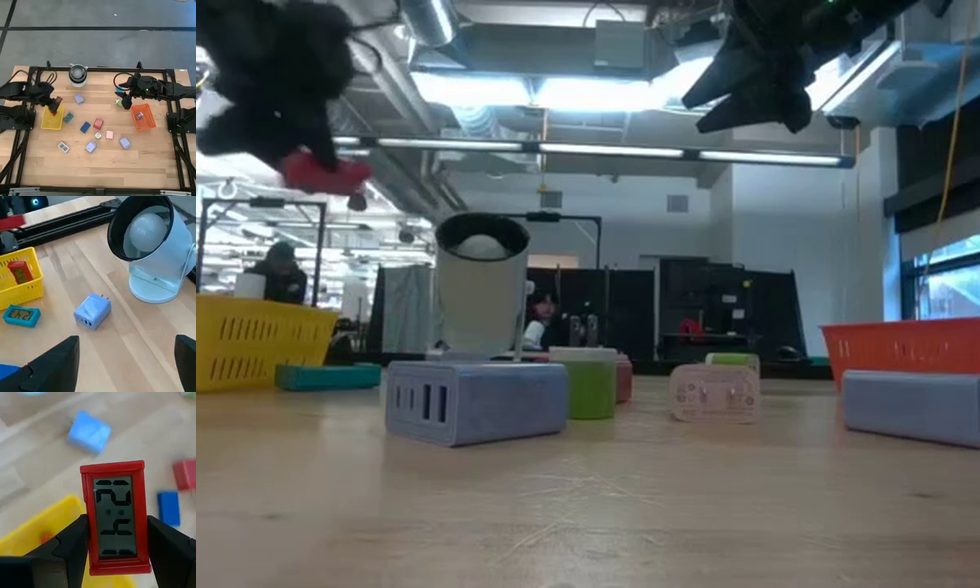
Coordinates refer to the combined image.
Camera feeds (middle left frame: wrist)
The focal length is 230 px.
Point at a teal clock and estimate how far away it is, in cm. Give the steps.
Pixel: (21, 315)
Opposite edges: (4, 314), (39, 318)
Apparent size = sqrt((39 - 4)^2 + (318 - 314)^2) = 35 px
Physical size: about 6.8 cm
Depth = focal length * physical size / apparent size = 230 * 6.8 / 35 = 44.7 cm
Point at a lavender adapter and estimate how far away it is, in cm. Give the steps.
Pixel: (93, 311)
Opposite edges: (82, 323), (104, 296)
Apparent size = sqrt((104 - 82)^2 + (323 - 296)^2) = 35 px
Physical size: about 6.3 cm
Depth = focal length * physical size / apparent size = 230 * 6.3 / 35 = 41.4 cm
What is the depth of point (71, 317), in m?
0.434
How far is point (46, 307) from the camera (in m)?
0.456
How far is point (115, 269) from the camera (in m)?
0.514
